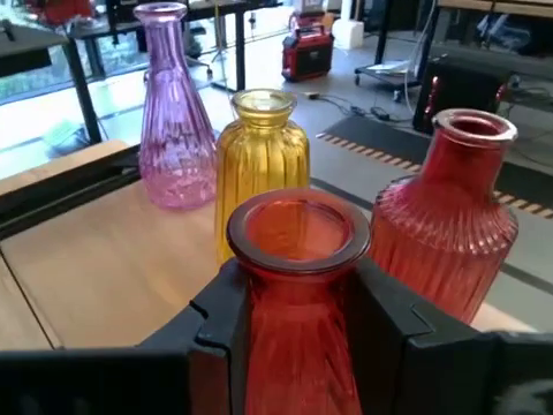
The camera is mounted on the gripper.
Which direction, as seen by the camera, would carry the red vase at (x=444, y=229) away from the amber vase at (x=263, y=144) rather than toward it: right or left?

Right

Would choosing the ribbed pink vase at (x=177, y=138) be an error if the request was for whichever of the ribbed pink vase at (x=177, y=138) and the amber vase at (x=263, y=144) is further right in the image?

Yes

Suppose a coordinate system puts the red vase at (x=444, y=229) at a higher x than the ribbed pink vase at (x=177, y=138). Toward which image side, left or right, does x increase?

Right

